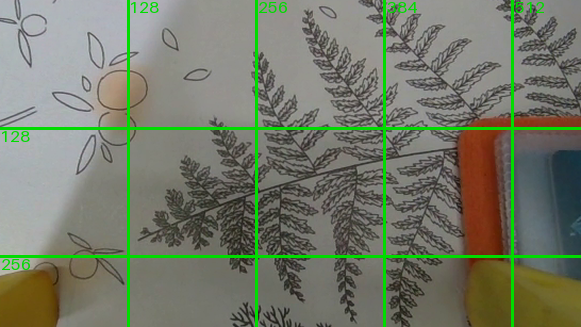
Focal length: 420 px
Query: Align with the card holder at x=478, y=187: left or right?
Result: right
